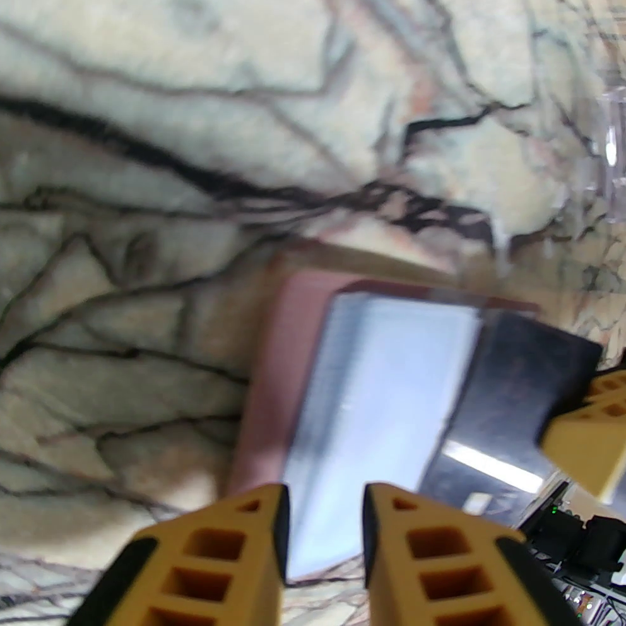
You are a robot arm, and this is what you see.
Would the black credit card at pixel x=522, y=377 remain out ahead of the end effector after it moves 70 millimeters forward? -> no
Figure out whether the black credit card at pixel x=522, y=377 lies left or right of the hand. -> right
